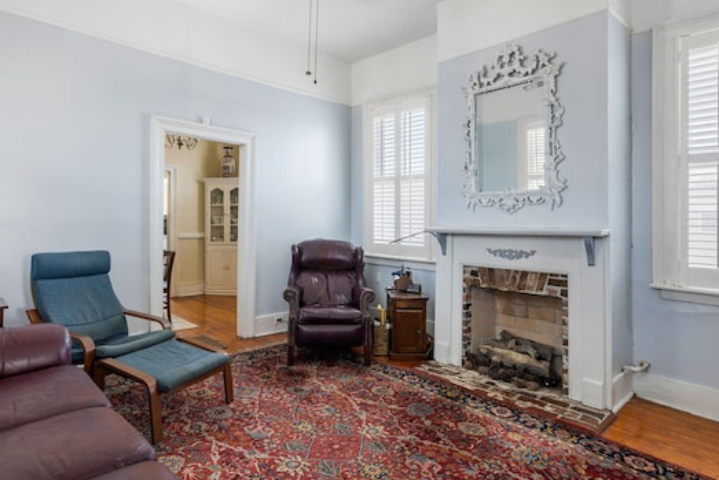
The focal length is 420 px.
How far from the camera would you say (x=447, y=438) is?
2.53 metres

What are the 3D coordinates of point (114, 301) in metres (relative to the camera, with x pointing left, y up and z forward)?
(1.95, -0.49, 3.23)

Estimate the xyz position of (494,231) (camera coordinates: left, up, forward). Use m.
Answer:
(-1.09, 0.07, 3.46)

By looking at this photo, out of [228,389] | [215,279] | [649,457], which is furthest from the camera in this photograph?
[215,279]

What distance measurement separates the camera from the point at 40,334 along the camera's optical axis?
2.21 metres

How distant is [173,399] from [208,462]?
92 cm

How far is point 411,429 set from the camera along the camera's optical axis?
2.62m

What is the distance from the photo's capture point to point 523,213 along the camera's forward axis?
3440 mm

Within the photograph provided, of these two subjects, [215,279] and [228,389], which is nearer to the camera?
[228,389]

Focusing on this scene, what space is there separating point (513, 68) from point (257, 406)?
10.6 ft

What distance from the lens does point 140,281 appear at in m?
3.74

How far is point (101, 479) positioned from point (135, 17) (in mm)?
3769

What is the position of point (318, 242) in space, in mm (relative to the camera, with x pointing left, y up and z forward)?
(448, -30, 4459)

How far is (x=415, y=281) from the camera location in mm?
4692

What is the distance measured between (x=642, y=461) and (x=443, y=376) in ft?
4.81

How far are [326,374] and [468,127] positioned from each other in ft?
8.09

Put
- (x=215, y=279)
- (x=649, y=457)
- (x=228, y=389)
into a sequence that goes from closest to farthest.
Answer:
(x=649, y=457) < (x=228, y=389) < (x=215, y=279)

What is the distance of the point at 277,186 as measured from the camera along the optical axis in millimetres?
4746

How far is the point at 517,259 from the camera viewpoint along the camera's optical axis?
3429mm

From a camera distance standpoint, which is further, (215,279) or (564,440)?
(215,279)

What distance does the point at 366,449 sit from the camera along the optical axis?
238 cm

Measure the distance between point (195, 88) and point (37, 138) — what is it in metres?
1.45

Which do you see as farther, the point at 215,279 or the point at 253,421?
the point at 215,279
